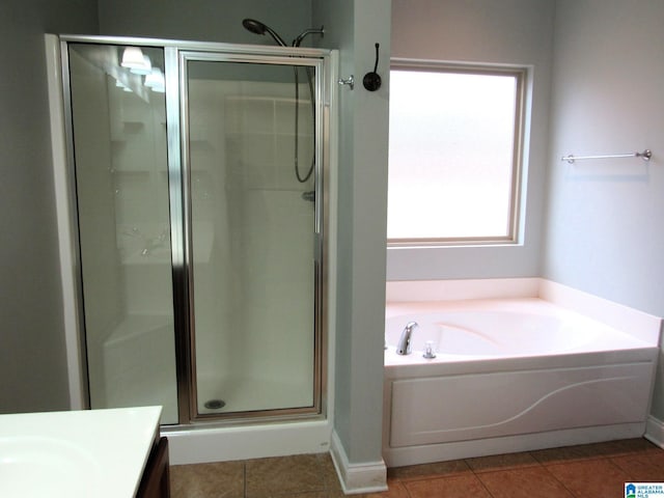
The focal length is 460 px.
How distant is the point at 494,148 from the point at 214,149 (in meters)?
1.89

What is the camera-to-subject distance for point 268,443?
223 centimetres

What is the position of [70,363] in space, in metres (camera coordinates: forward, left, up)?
(2.06, 1.18, -0.52)

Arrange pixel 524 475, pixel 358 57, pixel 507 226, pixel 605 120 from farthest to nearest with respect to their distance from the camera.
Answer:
pixel 507 226, pixel 605 120, pixel 524 475, pixel 358 57

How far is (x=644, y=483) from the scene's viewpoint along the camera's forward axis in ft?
6.57

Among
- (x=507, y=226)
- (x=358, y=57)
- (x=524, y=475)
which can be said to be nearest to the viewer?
(x=358, y=57)

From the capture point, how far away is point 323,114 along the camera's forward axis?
7.09ft

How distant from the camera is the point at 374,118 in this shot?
5.83 feet

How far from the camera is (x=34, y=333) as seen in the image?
173 centimetres

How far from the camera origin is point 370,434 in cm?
196

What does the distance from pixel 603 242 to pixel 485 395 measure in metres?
1.21

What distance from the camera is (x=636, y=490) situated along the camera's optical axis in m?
1.96

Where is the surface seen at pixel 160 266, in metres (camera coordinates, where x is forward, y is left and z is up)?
(2.28, 0.85, -0.09)

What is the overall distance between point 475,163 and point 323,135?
1.40 metres

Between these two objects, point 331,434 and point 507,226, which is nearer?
point 331,434

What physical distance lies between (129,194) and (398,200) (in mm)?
1653

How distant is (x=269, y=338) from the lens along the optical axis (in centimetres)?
251

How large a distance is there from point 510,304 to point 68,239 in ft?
8.45

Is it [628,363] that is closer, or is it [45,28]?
[45,28]

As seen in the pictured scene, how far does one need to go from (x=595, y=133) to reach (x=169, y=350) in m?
2.66

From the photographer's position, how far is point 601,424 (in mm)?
2328

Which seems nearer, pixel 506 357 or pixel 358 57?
pixel 358 57

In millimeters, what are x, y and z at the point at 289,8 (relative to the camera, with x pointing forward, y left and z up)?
(2812, 258, 1475)
